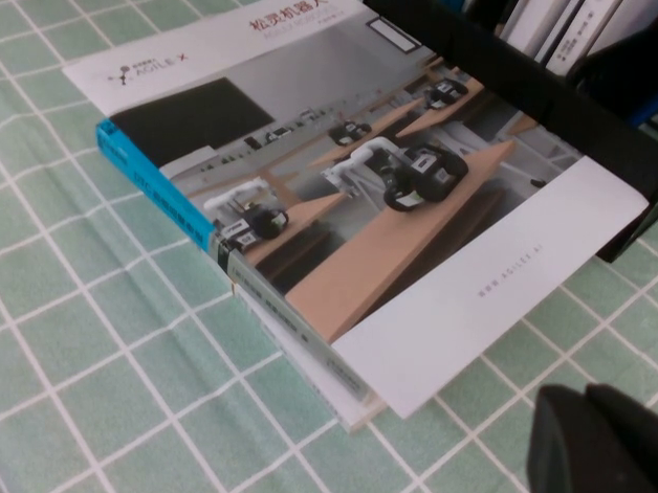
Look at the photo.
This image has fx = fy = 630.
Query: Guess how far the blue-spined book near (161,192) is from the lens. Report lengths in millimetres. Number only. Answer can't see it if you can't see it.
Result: 317
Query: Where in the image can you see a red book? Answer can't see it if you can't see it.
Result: can't see it
